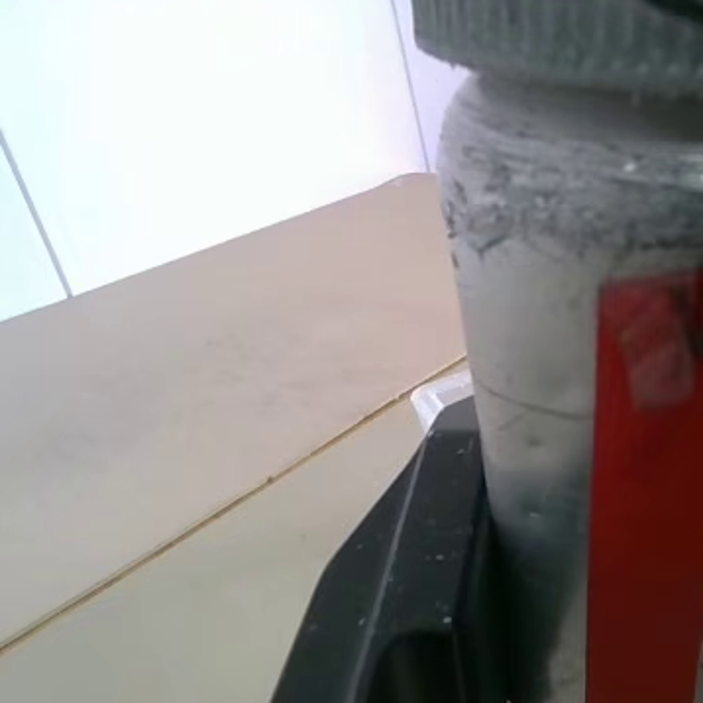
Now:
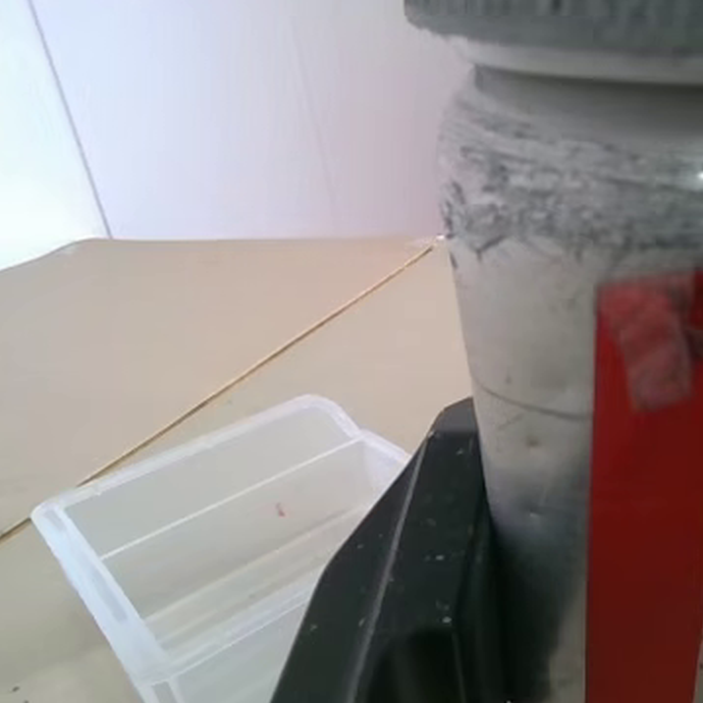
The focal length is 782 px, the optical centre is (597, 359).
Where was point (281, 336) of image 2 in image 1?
hidden
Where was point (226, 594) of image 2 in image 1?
hidden
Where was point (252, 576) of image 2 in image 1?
hidden
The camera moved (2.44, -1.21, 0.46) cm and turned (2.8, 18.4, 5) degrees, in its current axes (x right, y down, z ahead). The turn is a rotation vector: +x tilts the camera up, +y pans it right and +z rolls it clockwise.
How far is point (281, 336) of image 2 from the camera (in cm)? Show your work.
In image 1: hidden, so can't triangulate
Estimated depth ~ 48.2 cm
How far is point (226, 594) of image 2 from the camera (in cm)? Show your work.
In image 1: hidden, so can't triangulate
Estimated depth ~ 25.1 cm
